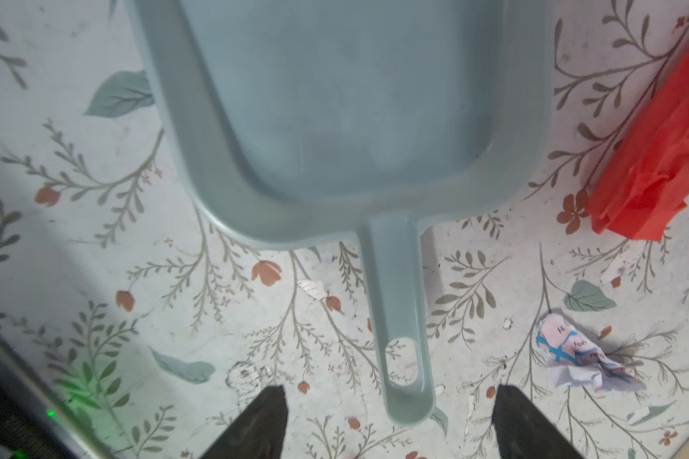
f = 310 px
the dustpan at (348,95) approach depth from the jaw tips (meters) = 0.063
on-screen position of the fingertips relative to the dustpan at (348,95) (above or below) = below
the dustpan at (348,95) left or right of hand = left
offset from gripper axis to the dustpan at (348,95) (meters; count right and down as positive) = [-0.014, -0.077]
